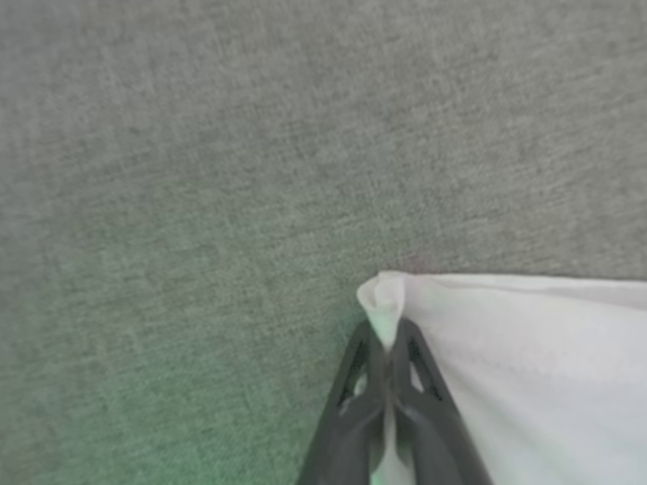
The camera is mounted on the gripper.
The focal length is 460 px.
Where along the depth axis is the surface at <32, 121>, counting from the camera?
109 millimeters
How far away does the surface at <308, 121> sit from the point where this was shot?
102 millimeters
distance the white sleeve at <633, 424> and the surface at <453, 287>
52 millimeters
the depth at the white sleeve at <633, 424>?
91 millimeters
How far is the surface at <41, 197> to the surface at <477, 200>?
96 millimeters
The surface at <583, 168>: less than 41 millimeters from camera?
nope
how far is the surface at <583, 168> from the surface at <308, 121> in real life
62 millimeters
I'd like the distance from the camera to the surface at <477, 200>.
97 millimeters
